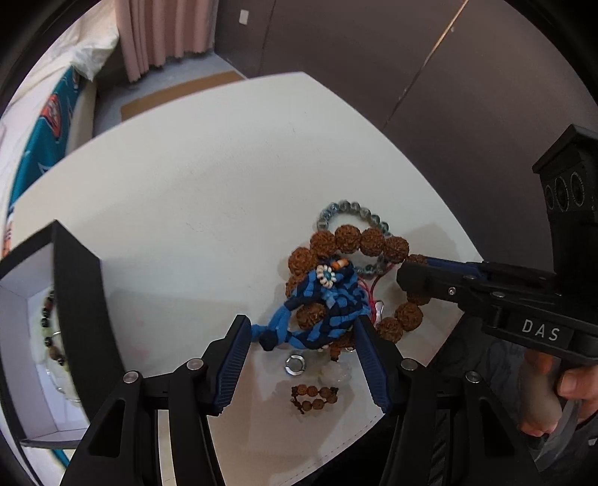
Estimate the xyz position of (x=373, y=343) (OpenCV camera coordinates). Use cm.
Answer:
(3.1, 3.5, 9.0)

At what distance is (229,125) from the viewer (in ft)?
0.621

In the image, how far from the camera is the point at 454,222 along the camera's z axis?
8.26 inches

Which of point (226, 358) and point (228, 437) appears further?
point (228, 437)

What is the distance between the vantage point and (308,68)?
0.642 metres

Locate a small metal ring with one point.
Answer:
[295,365]

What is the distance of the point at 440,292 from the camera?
11.2 centimetres

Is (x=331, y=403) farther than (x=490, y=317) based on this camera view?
Yes

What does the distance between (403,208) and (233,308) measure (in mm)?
171

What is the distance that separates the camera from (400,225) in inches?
7.42

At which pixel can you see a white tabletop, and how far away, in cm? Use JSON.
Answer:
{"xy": [187, 194], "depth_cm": 15.4}

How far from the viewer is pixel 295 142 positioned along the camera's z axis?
197mm

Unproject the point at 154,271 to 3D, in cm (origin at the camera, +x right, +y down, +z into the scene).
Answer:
(-9.6, 0.8, 13.0)

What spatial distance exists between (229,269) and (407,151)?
62.5cm

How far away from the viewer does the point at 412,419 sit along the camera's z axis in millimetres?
47

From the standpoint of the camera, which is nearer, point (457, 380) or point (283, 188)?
point (457, 380)

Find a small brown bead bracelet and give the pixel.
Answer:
(314, 398)

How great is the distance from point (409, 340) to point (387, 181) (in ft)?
0.483

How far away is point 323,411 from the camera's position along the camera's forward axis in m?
0.121

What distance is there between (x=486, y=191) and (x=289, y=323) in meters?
0.577
